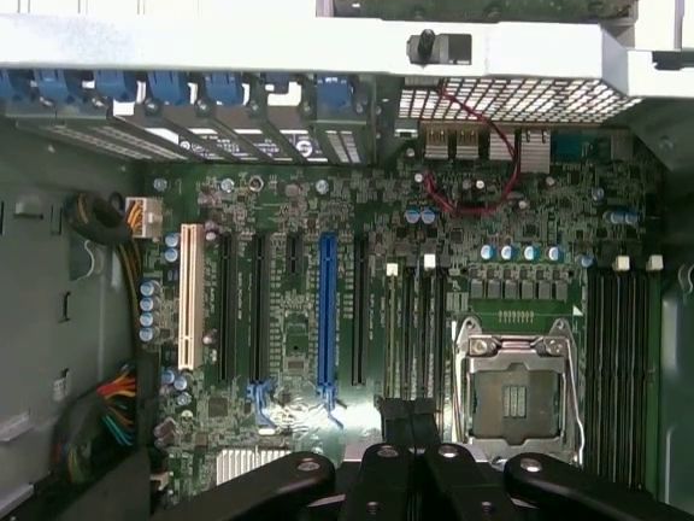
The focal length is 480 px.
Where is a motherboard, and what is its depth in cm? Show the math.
Pixel: (315, 292)
Endpoints: (142, 323), (655, 306)
Size in pixels = √((655 − 142)² + (323 − 306)²) = 513 px
Real size ≈ 31.4 cm
Depth = focal length × real size ÷ size in pixels = 480 × 31.4 ÷ 513 = 29.4 cm
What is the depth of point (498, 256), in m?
0.293
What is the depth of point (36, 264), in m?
0.214
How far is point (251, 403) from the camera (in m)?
0.292
